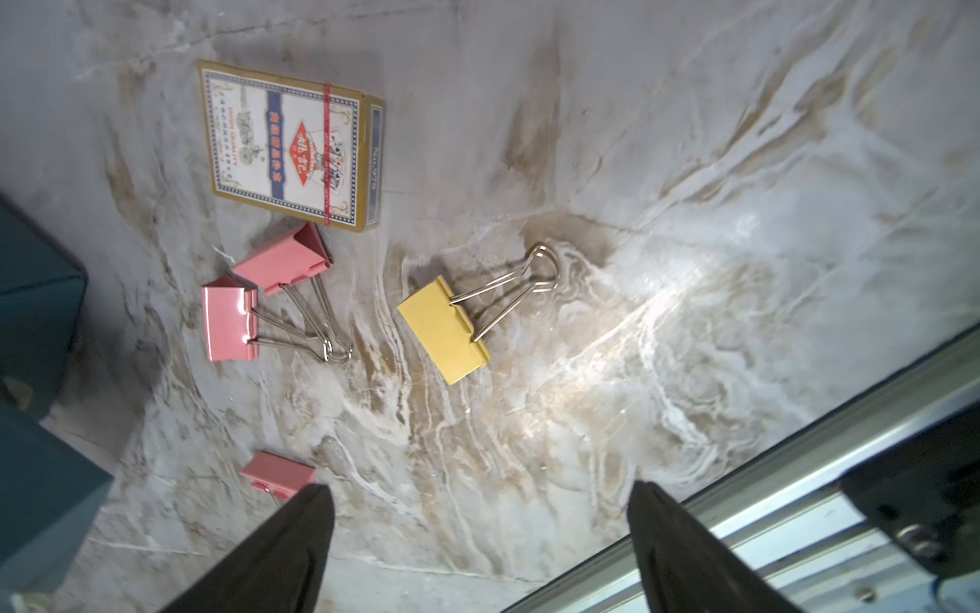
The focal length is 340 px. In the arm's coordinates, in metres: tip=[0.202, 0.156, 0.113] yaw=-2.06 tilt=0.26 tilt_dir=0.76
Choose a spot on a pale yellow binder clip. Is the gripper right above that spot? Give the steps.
Pale yellow binder clip: at (434, 313)
Going straight down, the gripper lands at: (531, 330)
Gap right in the picture ≈ -0.050 m
Gap up in the picture ≈ 0.011 m
Picture right, in the arm's axes = (cos(yaw), sin(yaw)) = (cos(-2.06), sin(-2.06)) = (-0.470, -0.883)
Picture up, in the arm's axes = (-sin(yaw), cos(yaw)) = (0.883, -0.470)
Move = gap right × picture right + gap up × picture up = -0.050 × (-0.470, -0.883) + 0.011 × (0.883, -0.470) = (0.033, 0.039) m
Goal = tip + move = (0.202, 0.156) + (0.033, 0.039) = (0.235, 0.195) m
Length of the move = √(0.033² + 0.039²) = 0.051 m
Lined up (within 0.02 m)? 0.051 ≥ 0.02, so no
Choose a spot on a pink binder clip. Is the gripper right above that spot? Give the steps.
Pink binder clip: at (277, 475)
Going straight down, the gripper lands at: (531, 330)
Gap right in the picture ≈ -0.181 m
Gap up in the picture ≈ -0.127 m
Picture right, in the arm's axes = (cos(yaw), sin(yaw)) = (cos(-2.06), sin(-2.06)) = (-0.470, -0.883)
Picture up, in the arm's axes = (-sin(yaw), cos(yaw)) = (0.883, -0.470)
Move = gap right × picture right + gap up × picture up = -0.181 × (-0.470, -0.883) + (-0.127) × (0.883, -0.470) = (-0.027, 0.220) m
Goal = tip + move = (0.202, 0.156) + (-0.027, 0.220) = (0.175, 0.376) m
Length of the move = √((-0.027)² + 0.220²) = 0.222 m
Lined up (within 0.02 m)? 0.222 ≥ 0.02, so no
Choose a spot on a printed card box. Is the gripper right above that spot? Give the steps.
Printed card box: at (294, 135)
Going straight down, the gripper lands at: (531, 330)
Gap right in the picture ≈ -0.114 m
Gap up in the picture ≈ 0.090 m
Picture right, in the arm's axes = (cos(yaw), sin(yaw)) = (cos(-2.06), sin(-2.06)) = (-0.470, -0.883)
Picture up, in the arm's axes = (-sin(yaw), cos(yaw)) = (0.883, -0.470)
Move = gap right × picture right + gap up × picture up = -0.114 × (-0.470, -0.883) + 0.090 × (0.883, -0.470) = (0.133, 0.058) m
Goal = tip + move = (0.202, 0.156) + (0.133, 0.058) = (0.335, 0.214) m
Length of the move = √(0.133² + 0.058²) = 0.145 m
Lined up (within 0.02 m)? 0.145 ≥ 0.02, so no
